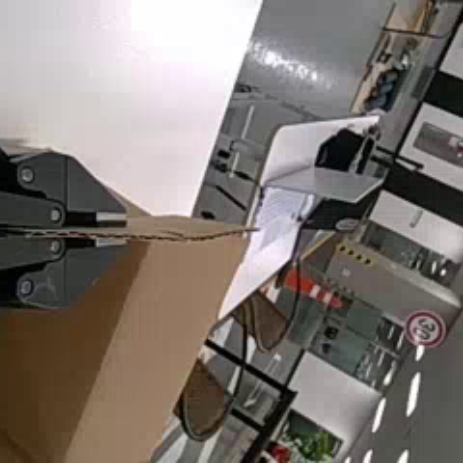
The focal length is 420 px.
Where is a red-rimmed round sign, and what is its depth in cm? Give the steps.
Pixel: (425, 323)
Edge pixels: (406, 329), (444, 329)
Span in pixels = 444 − 406 = 38 px
Actual span ≈ 46.2 cm
Distance = focal length × actual span ÷ span in pixels = 420 × 46.2 ÷ 38 = 510.6 cm
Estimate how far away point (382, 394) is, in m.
11.598
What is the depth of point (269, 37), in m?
2.386
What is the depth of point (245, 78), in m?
2.349
